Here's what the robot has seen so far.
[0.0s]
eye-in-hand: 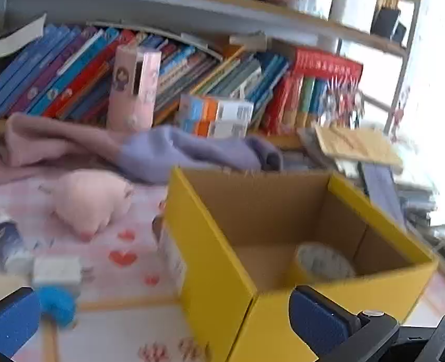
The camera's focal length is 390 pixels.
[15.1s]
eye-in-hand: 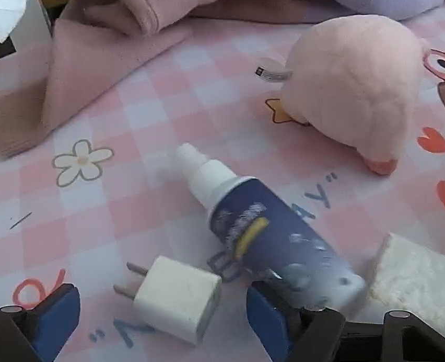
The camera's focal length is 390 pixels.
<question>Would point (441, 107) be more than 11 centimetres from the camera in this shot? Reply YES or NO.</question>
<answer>YES</answer>
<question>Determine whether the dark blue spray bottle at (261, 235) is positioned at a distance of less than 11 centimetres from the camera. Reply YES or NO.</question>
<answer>NO</answer>
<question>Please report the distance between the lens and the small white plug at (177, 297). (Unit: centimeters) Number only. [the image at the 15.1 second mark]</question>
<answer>15.0</answer>
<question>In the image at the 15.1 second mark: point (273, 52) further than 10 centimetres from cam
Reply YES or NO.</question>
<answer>YES</answer>
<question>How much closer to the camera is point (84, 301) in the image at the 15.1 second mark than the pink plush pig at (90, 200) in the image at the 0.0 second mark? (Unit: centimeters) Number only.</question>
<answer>28.4</answer>
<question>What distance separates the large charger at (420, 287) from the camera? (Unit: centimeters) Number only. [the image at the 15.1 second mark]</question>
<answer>14.6</answer>
